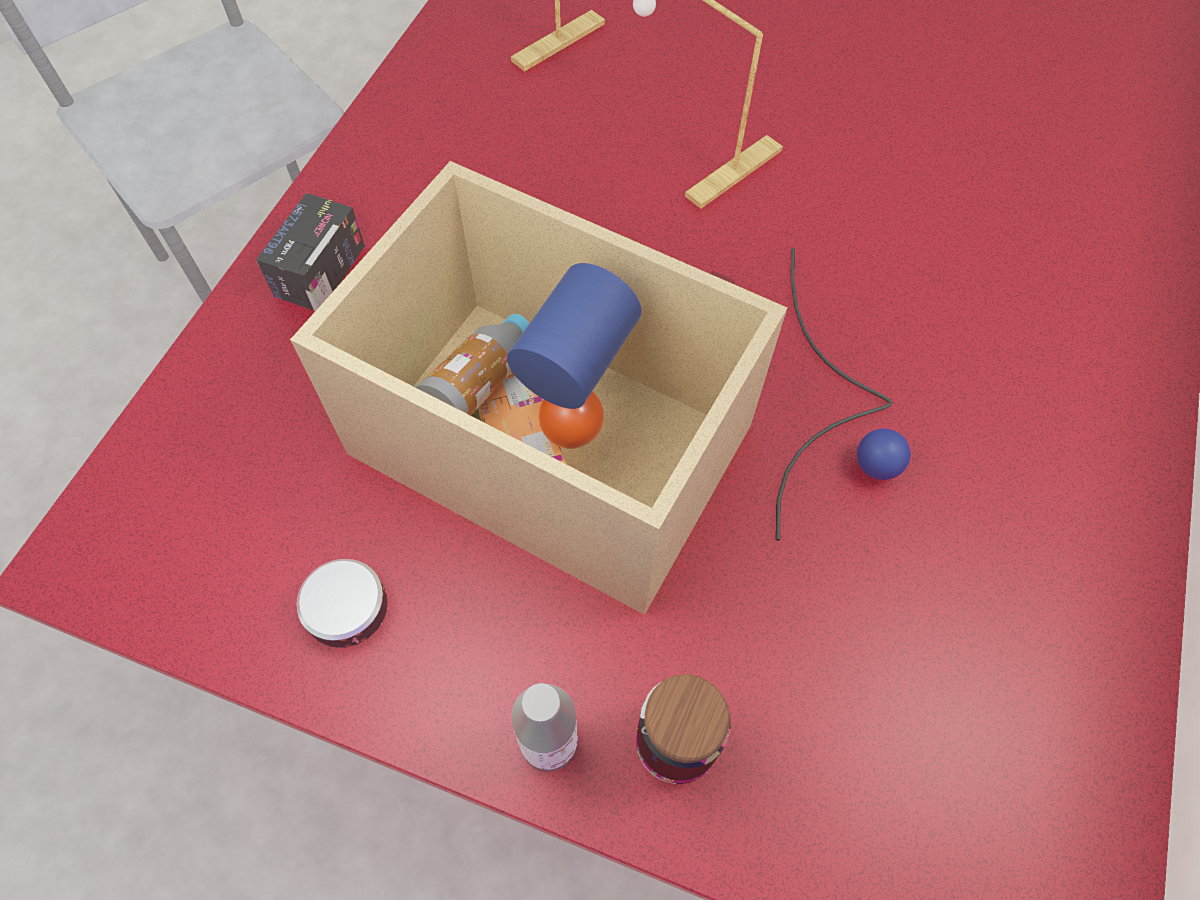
larger camera distance the spot at pixel [773, 646] or the spot at pixel [515, 180]: The spot at pixel [515, 180]
larger camera distance the can at pixel [342, 603] or the spot at pixel [1097, 146]: The spot at pixel [1097, 146]
larger camera distance the spot at pixel [1023, 173] or the bottle at pixel [475, 366]: The spot at pixel [1023, 173]
larger camera distance the ball at pixel [883, 454] or the spot at pixel [364, 142]: The spot at pixel [364, 142]
